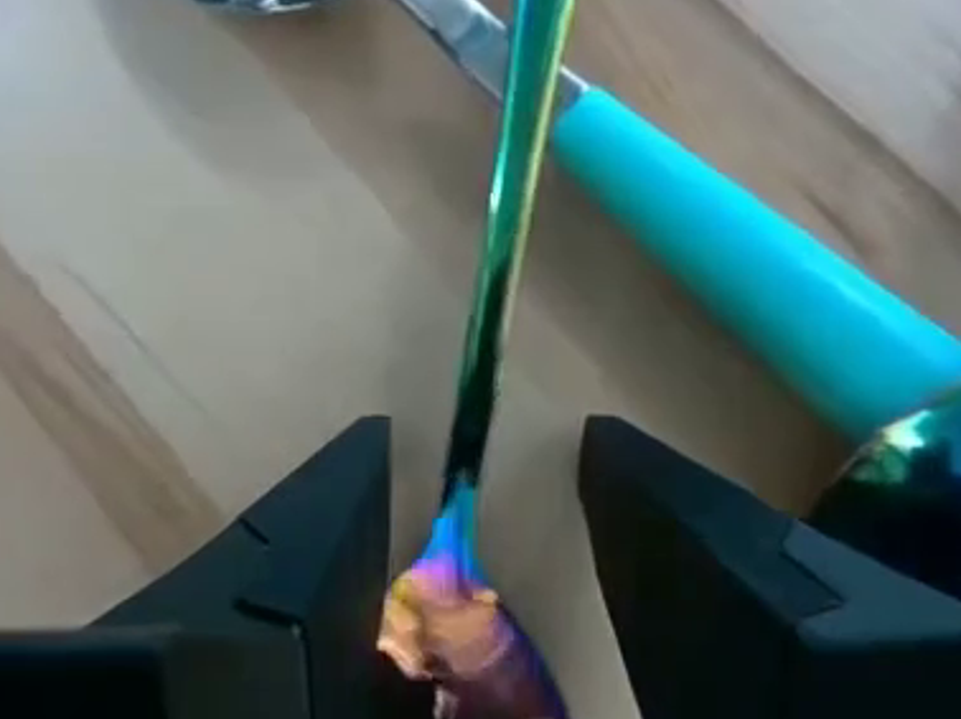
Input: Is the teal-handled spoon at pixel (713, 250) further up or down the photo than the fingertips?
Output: up
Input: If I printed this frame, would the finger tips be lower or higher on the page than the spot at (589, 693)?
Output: higher
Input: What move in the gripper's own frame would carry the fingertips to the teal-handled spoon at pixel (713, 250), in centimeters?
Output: right: 2.3, up: 2.9, forward: 0.0
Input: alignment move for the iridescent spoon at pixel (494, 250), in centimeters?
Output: left: 0.3, up: 2.7
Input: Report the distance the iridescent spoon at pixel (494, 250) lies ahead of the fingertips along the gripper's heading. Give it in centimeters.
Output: 0.5
